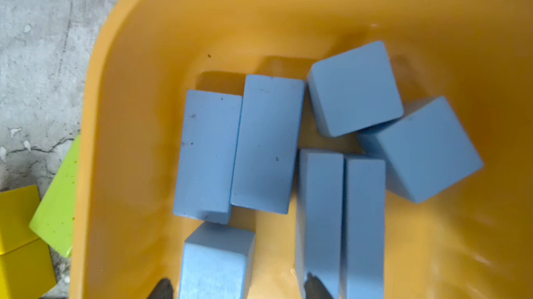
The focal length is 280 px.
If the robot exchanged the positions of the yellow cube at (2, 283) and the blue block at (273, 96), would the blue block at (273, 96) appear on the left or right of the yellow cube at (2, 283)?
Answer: Left.
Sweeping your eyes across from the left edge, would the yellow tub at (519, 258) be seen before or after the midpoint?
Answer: After.
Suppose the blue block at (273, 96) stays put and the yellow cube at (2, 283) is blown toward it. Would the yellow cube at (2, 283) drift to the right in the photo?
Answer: Yes.
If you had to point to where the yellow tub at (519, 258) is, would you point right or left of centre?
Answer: Right.
